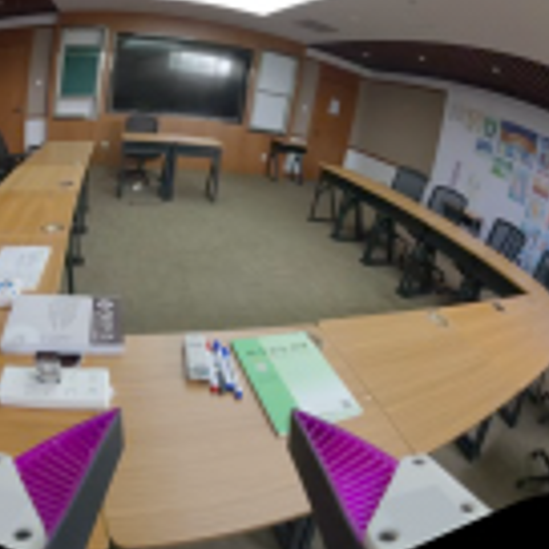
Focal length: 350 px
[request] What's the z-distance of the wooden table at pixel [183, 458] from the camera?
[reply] Roughly 52.1 centimetres.
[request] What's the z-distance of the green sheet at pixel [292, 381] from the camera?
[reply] Roughly 75.2 centimetres.
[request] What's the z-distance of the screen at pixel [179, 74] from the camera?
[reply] Roughly 485.7 centimetres.
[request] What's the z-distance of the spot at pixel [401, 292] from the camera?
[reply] Roughly 319.2 centimetres.
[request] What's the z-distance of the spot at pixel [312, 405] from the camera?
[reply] Roughly 69.9 centimetres.
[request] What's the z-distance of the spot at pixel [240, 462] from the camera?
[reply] Roughly 54.6 centimetres.
